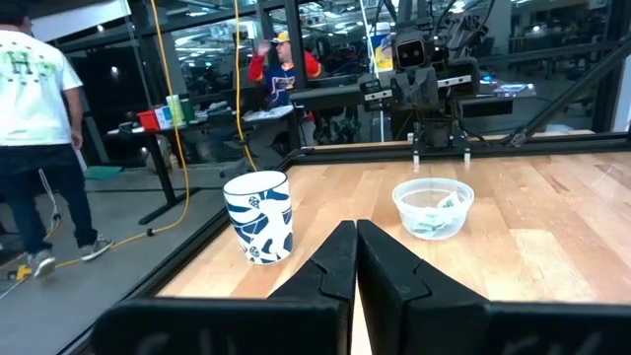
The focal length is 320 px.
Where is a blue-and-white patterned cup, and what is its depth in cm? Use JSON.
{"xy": [254, 191], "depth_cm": 38.2}
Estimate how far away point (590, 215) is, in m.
0.428
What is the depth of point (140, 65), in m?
3.736
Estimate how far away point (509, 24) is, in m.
3.214
